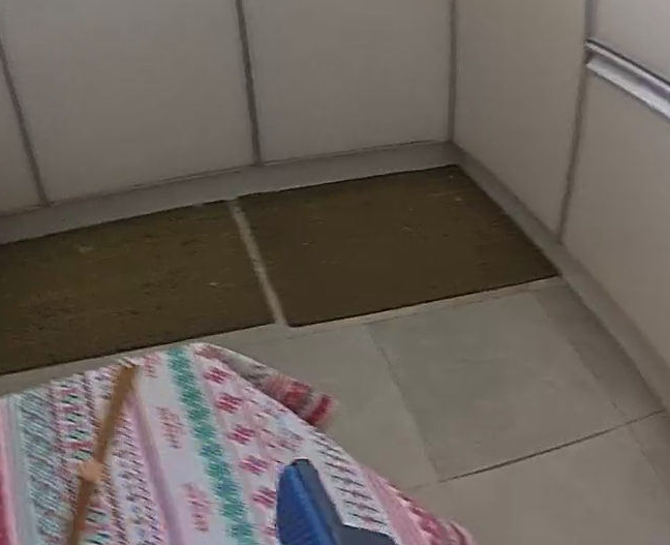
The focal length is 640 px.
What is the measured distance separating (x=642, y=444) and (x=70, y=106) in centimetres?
102.1

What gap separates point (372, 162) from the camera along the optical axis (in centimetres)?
126.4

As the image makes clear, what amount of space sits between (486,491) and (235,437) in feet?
1.306

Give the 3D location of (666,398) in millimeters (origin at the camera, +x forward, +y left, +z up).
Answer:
(805, -483, -158)

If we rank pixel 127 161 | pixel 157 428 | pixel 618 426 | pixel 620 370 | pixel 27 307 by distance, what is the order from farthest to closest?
pixel 127 161 > pixel 27 307 > pixel 620 370 > pixel 618 426 > pixel 157 428

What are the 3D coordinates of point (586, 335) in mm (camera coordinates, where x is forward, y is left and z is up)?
(943, -401, -88)

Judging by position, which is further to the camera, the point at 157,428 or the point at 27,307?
the point at 27,307

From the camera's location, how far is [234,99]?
1086mm

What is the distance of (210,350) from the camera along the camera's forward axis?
1.696ft

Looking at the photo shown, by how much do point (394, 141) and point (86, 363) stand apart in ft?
2.379

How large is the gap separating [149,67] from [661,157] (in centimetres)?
79.3

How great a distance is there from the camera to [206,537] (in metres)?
0.381

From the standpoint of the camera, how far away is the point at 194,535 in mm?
382

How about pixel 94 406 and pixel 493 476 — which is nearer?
pixel 94 406

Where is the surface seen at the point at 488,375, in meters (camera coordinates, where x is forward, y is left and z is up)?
(0.874, -0.221, -0.137)

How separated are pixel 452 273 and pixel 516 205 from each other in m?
0.211

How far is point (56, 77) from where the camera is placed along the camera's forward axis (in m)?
0.950

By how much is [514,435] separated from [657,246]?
30.6cm

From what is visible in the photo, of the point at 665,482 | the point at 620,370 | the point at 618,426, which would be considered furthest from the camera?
the point at 620,370

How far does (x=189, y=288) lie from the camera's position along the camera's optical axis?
39.98 inches

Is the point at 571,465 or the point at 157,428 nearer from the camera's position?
the point at 157,428

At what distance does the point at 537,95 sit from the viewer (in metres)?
0.951

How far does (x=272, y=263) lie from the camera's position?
1.071m
